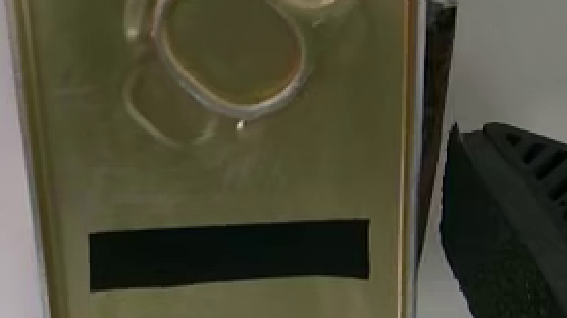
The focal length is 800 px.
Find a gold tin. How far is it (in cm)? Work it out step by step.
Location: (215, 7)
Endpoints: (29, 168), (415, 168)
Size in pixels = 415 − 29 = 386 px
True size ≈ 5.6 cm
Depth = focal length × true size / size in pixels = 800 × 5.6 / 386 = 11.6 cm
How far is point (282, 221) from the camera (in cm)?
12.0
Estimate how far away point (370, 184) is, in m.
0.12
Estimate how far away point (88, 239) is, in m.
0.12
